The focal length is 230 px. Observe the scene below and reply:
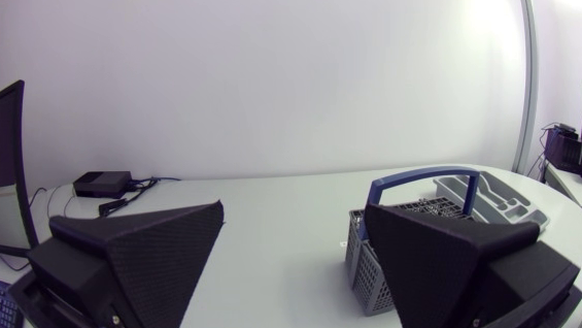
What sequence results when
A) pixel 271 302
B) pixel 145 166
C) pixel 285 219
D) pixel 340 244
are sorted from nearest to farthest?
1. pixel 271 302
2. pixel 340 244
3. pixel 285 219
4. pixel 145 166

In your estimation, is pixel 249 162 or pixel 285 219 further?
pixel 249 162

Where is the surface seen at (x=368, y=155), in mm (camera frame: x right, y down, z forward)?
(287, -30, 836)

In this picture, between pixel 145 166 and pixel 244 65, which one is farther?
pixel 145 166

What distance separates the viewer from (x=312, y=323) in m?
0.299

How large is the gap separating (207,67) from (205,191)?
0.394 meters

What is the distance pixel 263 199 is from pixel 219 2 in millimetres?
633

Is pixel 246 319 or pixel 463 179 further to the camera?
pixel 463 179

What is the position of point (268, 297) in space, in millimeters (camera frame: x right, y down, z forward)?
(-39, 228, 351)

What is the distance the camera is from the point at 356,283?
1.117ft

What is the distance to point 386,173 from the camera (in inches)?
31.81

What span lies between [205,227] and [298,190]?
0.634m

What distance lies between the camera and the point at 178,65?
64.7cm

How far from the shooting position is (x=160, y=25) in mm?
585

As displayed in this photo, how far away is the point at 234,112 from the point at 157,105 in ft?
0.911

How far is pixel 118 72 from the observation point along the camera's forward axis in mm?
617

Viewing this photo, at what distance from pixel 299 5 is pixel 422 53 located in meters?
0.495

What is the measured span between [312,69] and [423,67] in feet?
1.460

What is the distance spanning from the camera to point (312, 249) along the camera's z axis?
1.538 ft

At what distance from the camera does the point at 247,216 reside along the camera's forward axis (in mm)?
588

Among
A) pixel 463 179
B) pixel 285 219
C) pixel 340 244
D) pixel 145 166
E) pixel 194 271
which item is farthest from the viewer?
pixel 145 166

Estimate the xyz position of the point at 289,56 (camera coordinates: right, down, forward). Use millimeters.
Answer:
(-4, -338, 681)

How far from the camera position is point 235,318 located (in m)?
0.305
